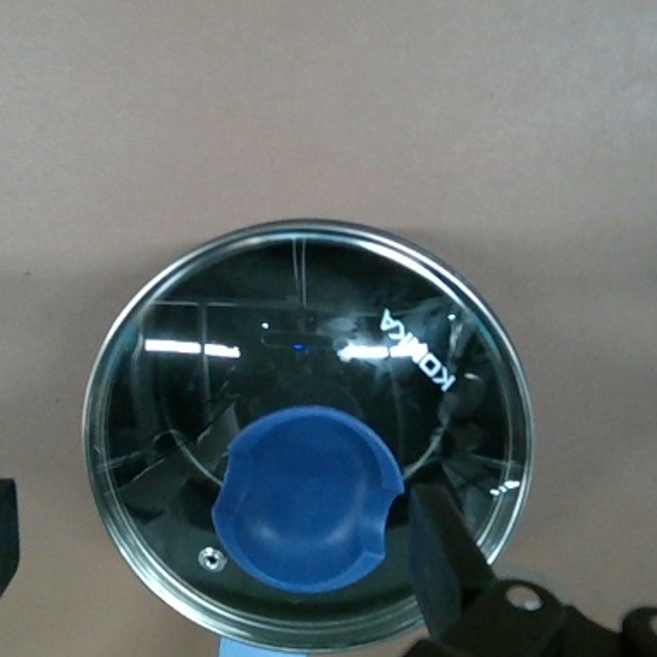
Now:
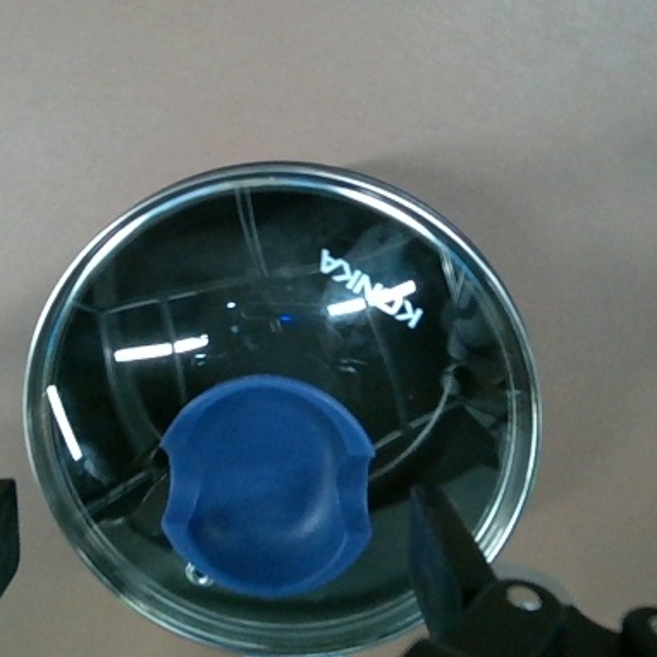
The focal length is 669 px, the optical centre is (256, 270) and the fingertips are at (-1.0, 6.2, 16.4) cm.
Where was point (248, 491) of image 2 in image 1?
[286, 500]
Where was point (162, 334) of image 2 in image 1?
[195, 334]
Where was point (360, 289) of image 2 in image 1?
[404, 346]
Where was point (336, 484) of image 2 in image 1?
[362, 508]
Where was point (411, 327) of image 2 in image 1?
[439, 388]
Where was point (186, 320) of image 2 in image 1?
[219, 327]
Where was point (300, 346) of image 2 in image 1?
[332, 379]
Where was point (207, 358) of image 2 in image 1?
[236, 368]
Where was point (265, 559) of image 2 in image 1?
[291, 560]
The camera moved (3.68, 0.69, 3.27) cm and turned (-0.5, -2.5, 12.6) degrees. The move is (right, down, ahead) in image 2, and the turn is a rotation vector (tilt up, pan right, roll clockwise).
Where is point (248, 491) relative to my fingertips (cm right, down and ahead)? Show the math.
Match in image 1: (286, 500)
Lens distortion: small
Without the rotation = (286, 500) rotated by (0.5, 2.5, -12.6) degrees = (364, 479)
Shift in x = 364 - 248 = 116 px
Pixels from centre = 364 - 256 = 108 px
Depth = (focal length × move right - pixels from centre × move ahead) / shift = (669 × 3.68 - 108 × 3.27) / 116 = (2461.92 - 353.16) / 116 = 2108.76 / 116 = 18.2 cm
Right of the camera = (x - centre x) × depth / focal length = (248 - 256) × 18.2 / 669 = -0.2 cm
Down from the camera = (y - centre y) × depth / focal length = (491 - 270) × 18.2 / 669 = 6.0 cm
From the fingertips = (right, down, depth) - fingertips = (-0.2, 6.0, 18.2) - (-1.0, 6.2, 16.4) = (0.8, -0.2, 1.8) cm
Would closing now pinch that exact spot? no
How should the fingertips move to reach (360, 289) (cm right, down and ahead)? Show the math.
Match in image 1: (404, 346)
Lens distortion: small
Without the rotation = (404, 346) rotated by (0.5, 2.5, -12.6) degrees = (447, 303)
Shift in x = 447 - 360 = 87 px
Pixels from centre = 447 - 256 = 191 px
Depth = (focal length × move right - pixels from centre × move ahead) / shift = (669 × 3.68 - 191 × 3.27) / 87 = (2461.92 - 624.57) / 87 = 1837.35 / 87 = 21.1 cm
Right of the camera = (x - centre x) × depth / focal length = (360 - 256) × 21.1 / 669 = 3.3 cm
Down from the camera = (y - centre y) × depth / focal length = (289 - 270) × 21.1 / 669 = 0.6 cm
From the fingertips = (right, down, depth) - fingertips = (3.3, 0.6, 21.1) - (-1.0, 6.2, 16.4) = (4.3, -5.6, 4.7) cm
Would closing now pinch that exact spot? no
